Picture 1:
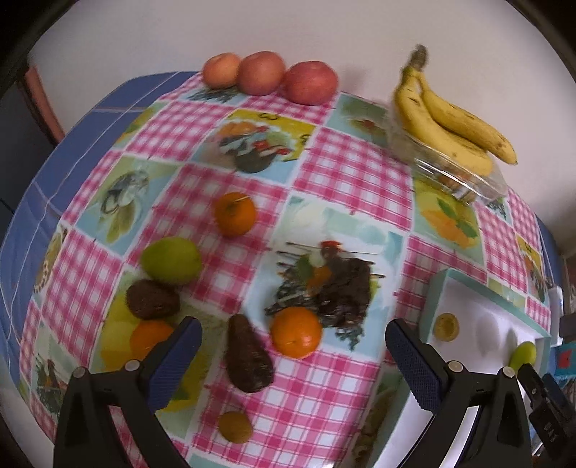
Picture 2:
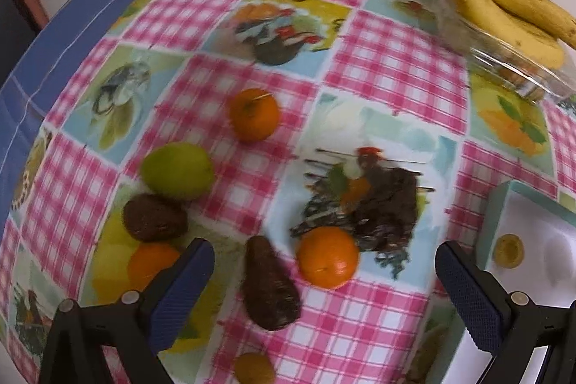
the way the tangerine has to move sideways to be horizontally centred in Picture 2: right.
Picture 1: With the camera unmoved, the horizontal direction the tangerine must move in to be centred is right.
